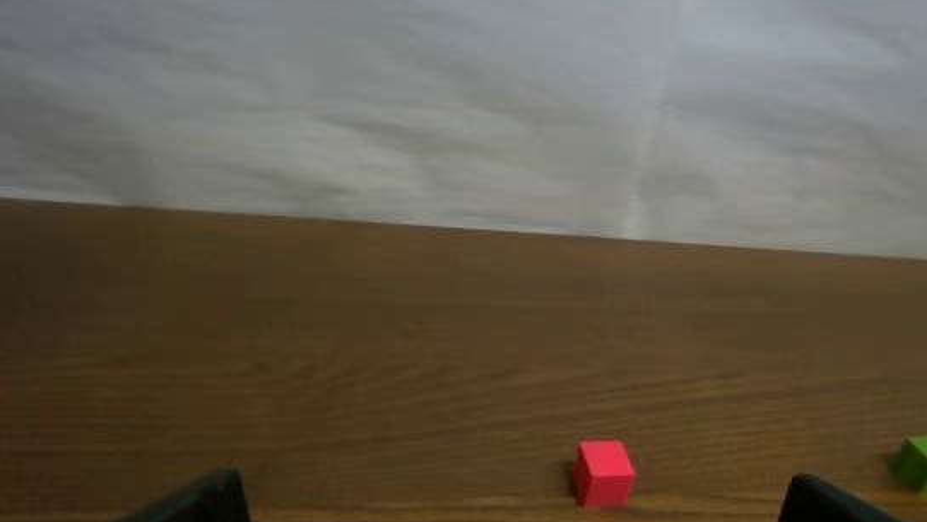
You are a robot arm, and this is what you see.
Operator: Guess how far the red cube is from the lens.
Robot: 12.3 inches.
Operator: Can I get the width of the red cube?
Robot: 1.3 inches.
